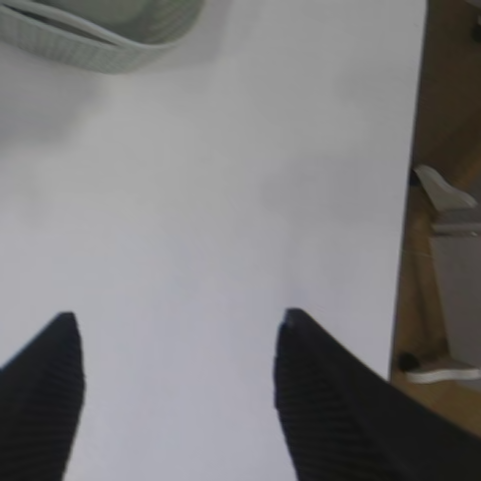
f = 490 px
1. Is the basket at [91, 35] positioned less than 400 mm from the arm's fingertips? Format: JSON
{"result": true}
